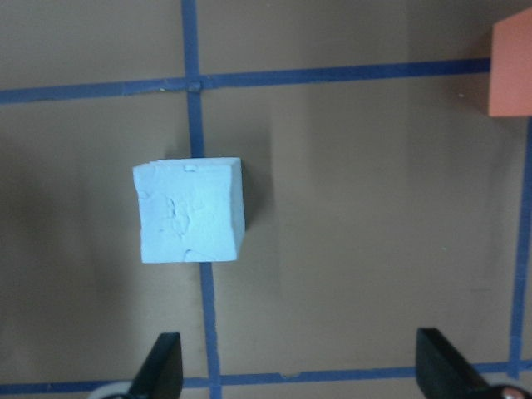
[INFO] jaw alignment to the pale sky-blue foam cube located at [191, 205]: left 0.06 m, up 0.05 m
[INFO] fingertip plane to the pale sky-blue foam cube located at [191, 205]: 0.08 m
